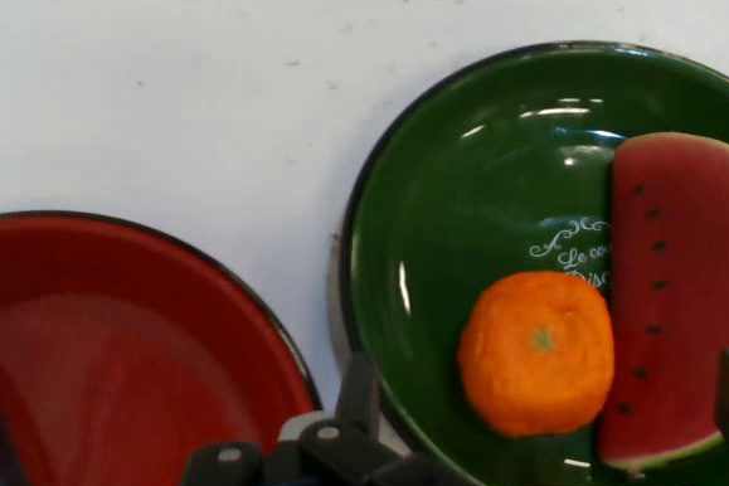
The real width of the small round orange fruit is roughly 0.060 metres.
The small round orange fruit lies at roughly 0.283 metres from the camera.
